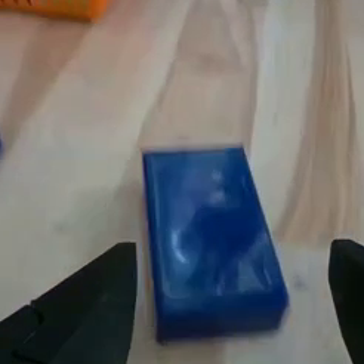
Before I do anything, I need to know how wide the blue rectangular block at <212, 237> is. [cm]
3.4
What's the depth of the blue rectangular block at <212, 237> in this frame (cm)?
13.6
